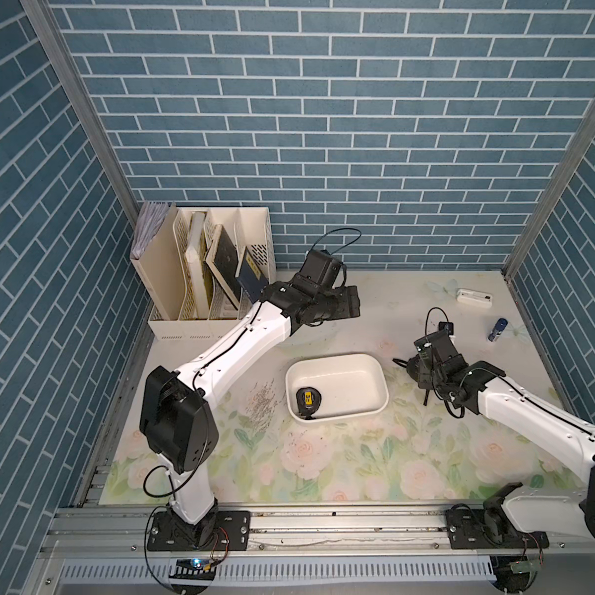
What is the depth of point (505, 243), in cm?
119.5
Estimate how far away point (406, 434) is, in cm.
89.0
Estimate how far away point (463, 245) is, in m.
1.198
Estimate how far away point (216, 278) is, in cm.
101.9
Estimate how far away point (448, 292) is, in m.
1.182
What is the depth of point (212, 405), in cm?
48.7
